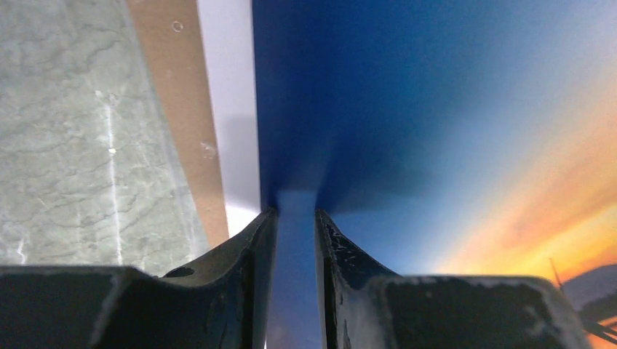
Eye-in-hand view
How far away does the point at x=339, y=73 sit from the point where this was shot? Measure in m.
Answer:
0.119m
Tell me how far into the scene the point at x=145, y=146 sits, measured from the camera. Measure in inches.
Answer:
5.2in
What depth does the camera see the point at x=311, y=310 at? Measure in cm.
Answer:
22.0cm
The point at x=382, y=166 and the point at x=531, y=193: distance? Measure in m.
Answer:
0.097m
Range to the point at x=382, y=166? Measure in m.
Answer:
0.151m
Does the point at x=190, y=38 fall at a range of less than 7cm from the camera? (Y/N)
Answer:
N
